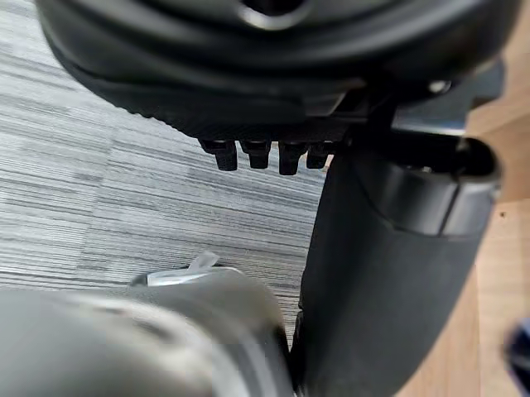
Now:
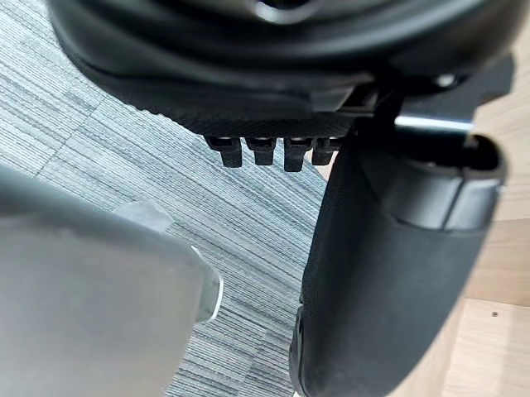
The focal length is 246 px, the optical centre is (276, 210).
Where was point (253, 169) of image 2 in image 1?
[249, 172]
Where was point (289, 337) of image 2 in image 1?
hidden
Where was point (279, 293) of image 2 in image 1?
hidden
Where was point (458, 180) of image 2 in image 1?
on the gripper
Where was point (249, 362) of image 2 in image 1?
hidden
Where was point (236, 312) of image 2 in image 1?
[278, 294]
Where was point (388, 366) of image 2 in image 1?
on the gripper
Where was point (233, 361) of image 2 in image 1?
hidden
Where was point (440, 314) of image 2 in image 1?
on the gripper
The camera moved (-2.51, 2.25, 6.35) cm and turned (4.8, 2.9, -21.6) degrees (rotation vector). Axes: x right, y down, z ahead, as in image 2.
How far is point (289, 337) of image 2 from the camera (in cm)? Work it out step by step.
Match in image 1: hidden, so can't triangulate
Depth by eye ≈ 54.5 cm
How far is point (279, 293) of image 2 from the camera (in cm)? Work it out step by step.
Match in image 1: hidden, so can't triangulate
Depth by eye ≈ 54.7 cm
